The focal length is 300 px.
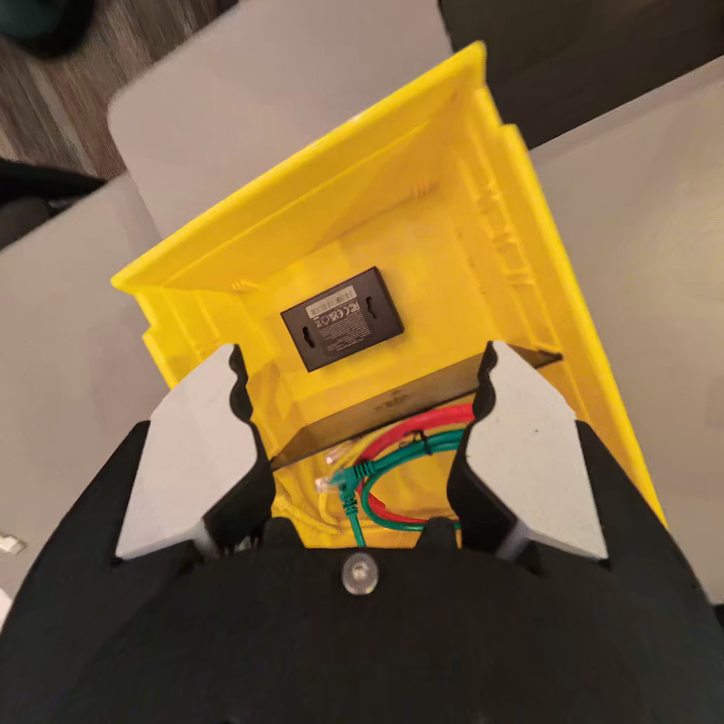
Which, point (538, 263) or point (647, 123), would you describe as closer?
point (538, 263)

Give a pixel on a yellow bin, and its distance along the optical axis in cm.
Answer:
(273, 220), 17.7 cm

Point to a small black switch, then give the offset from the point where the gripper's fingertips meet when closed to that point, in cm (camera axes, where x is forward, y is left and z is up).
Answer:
(342, 318), offset (8.7, 1.5, 2.2)

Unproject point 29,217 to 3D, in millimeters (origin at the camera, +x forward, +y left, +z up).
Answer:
(412, 450, 196)

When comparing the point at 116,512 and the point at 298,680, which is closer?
the point at 298,680

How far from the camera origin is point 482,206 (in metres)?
0.17

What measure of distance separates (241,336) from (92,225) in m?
0.26

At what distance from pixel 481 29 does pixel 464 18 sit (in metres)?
0.01

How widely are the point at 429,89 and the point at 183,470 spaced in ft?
0.56

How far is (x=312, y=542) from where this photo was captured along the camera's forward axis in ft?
0.74

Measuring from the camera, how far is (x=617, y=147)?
20.7cm

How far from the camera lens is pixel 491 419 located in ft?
0.27

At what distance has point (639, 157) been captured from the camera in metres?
0.21

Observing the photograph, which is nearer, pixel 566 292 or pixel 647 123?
pixel 566 292

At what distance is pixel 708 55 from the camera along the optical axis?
0.19 metres

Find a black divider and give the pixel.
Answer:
(392, 409)

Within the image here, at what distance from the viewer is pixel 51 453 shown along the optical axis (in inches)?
15.97

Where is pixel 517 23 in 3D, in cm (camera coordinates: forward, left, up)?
(20.3, -10.4, 22.6)

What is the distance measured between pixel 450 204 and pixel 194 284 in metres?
0.19

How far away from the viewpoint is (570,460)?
72mm
